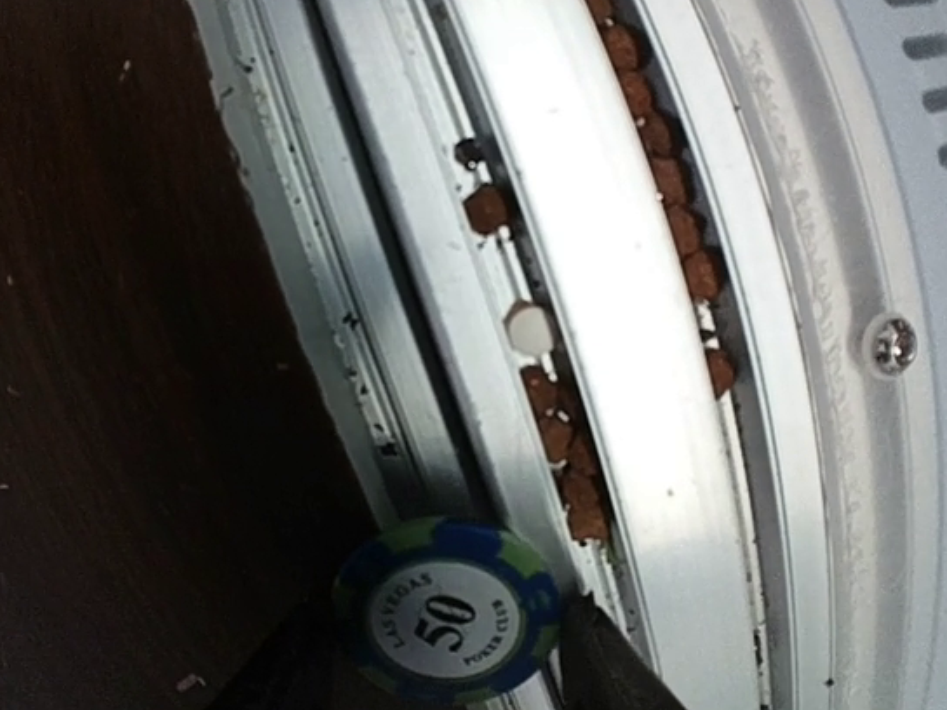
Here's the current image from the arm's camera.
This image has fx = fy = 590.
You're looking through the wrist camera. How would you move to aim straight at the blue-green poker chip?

left: 0.000 metres, up: 0.011 metres

